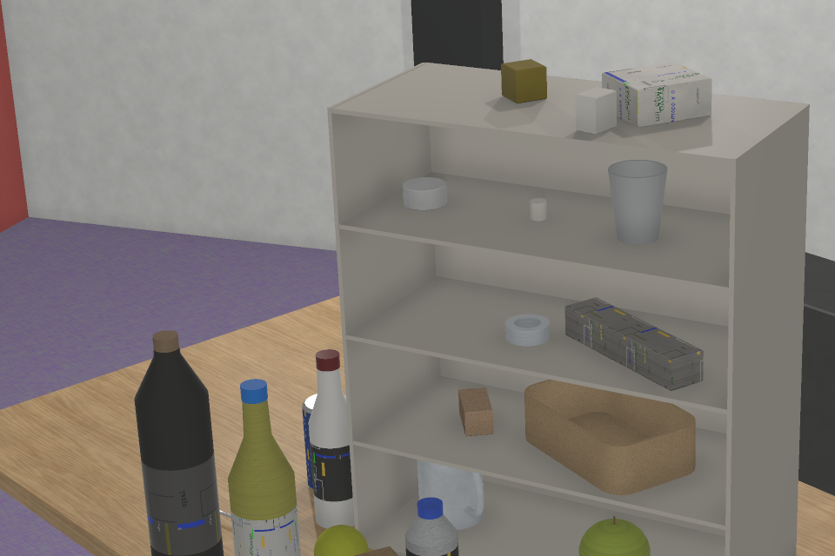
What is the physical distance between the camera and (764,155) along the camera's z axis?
1990 mm

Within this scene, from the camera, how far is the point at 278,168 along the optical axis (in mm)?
5680

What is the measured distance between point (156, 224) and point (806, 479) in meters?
2.561

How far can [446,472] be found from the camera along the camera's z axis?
2.354 m

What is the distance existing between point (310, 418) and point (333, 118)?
1.382ft

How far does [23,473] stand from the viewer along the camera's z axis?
259.9cm

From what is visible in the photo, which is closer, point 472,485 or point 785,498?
point 785,498

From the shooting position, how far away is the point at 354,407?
7.568 feet

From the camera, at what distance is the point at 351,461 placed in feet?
7.638

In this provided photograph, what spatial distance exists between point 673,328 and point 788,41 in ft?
9.316

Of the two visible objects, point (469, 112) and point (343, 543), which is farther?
point (343, 543)

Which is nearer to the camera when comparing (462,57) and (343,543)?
(343,543)

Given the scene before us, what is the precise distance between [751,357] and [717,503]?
0.606 feet

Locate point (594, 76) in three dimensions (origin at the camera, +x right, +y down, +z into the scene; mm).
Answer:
(483, -552, 5166)

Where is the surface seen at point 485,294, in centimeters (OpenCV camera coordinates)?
(8.5, 2.1, 236.5)

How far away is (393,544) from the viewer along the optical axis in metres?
2.358

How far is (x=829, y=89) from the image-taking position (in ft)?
16.127
